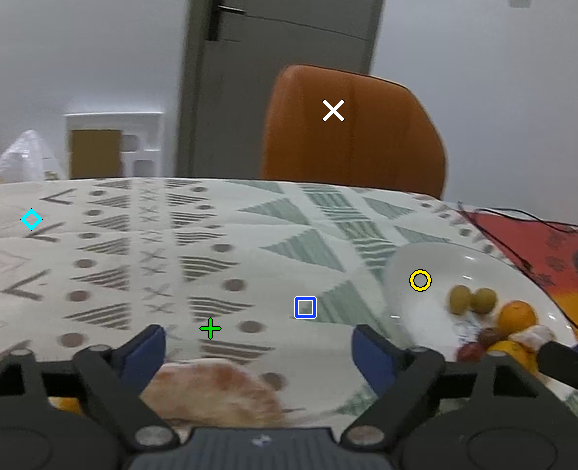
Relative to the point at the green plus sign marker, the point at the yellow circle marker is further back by 7.8cm.
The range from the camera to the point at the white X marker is 72.6cm.
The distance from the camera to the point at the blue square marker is 27.9cm.
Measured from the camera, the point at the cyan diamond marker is 31.1cm away.
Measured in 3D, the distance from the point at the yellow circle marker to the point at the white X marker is 50.9cm.
